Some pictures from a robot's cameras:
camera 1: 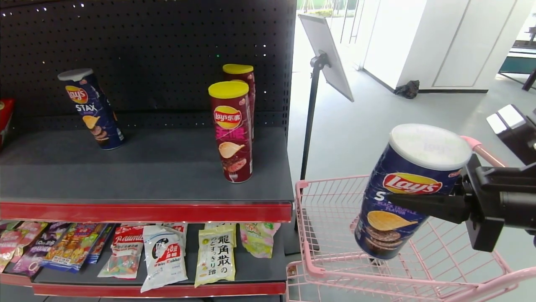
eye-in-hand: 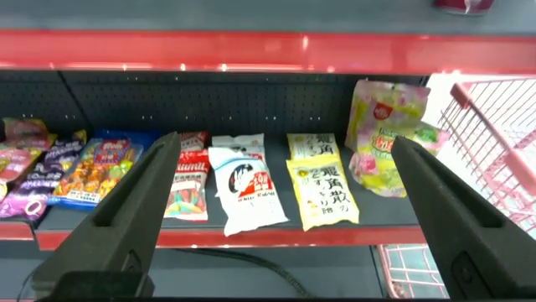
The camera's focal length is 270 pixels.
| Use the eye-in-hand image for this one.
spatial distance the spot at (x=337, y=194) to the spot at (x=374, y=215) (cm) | 8 |
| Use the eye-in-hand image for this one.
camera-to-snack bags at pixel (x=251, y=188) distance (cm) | 52 |
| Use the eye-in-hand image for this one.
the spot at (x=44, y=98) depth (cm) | 61 |
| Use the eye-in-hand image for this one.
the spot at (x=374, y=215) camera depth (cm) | 53 |
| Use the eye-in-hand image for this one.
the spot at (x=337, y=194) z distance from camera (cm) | 54 |
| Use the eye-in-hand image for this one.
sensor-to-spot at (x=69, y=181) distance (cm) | 54 |
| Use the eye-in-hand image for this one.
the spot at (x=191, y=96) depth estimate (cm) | 61 |
